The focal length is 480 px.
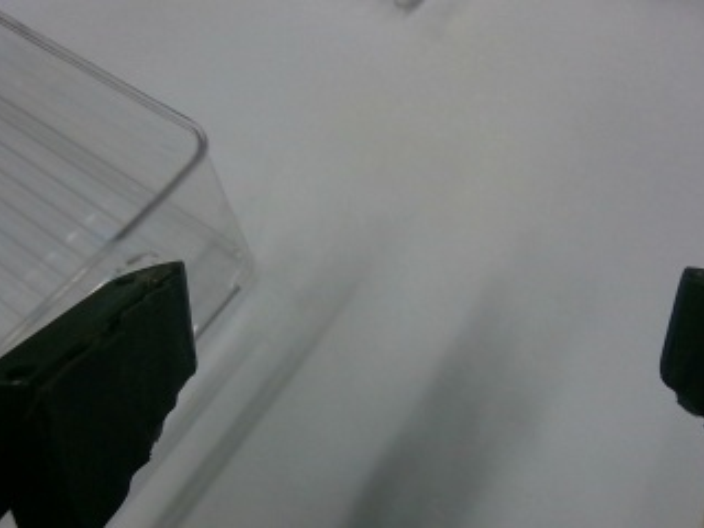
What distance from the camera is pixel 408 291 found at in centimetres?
19.9

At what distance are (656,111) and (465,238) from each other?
13.5 centimetres

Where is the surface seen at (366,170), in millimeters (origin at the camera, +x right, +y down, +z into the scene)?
(7, -44, 226)

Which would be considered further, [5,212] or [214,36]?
[214,36]

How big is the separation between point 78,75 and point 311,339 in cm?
19.1

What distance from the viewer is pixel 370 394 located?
0.181 metres

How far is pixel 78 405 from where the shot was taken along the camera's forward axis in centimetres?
6.2

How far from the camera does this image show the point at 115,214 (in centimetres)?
21.7

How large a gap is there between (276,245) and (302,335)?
0.043m

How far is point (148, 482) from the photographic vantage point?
16.9 cm

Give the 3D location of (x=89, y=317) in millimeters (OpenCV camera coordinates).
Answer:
(-39, 8, 73)

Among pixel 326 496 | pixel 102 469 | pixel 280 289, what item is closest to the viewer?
pixel 102 469

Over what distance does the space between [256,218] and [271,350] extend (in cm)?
6.1

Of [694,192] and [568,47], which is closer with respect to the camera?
[694,192]

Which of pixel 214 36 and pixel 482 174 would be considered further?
pixel 214 36

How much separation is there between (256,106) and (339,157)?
0.053m

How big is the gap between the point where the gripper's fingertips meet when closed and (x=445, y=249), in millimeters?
98

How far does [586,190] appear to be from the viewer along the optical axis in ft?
0.721

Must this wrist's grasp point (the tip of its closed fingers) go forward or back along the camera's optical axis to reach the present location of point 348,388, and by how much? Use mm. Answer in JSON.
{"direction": "forward", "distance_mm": 69}

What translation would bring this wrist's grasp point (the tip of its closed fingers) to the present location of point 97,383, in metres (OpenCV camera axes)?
(-0.051, 0.009, -0.046)

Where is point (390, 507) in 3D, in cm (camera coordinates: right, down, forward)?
(1.3, 8.4, 16.4)

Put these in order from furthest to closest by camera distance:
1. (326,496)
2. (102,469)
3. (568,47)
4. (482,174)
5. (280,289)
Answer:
(568,47), (482,174), (280,289), (326,496), (102,469)

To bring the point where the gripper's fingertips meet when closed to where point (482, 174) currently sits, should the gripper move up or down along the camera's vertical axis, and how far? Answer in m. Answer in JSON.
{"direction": "up", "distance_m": 0.050}

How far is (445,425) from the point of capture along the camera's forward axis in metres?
0.175

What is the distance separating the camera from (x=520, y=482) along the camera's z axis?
0.544ft

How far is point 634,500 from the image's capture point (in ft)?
0.532

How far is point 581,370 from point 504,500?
5.8 cm
